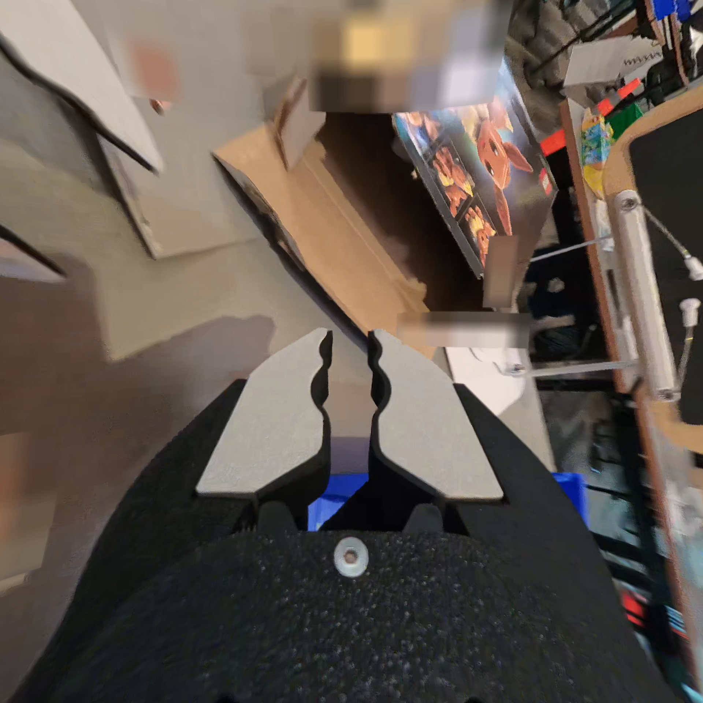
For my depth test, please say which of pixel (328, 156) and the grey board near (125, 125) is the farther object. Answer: Pixel (328, 156).
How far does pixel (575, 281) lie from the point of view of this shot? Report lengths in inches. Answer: 56.6 in.
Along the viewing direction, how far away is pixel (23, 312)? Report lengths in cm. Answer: 15.2 cm.
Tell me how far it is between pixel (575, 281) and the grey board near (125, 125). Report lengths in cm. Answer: 179.0 cm.
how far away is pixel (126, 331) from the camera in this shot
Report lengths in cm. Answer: 17.6 cm.
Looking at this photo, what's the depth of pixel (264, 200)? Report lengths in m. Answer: 0.200 m.
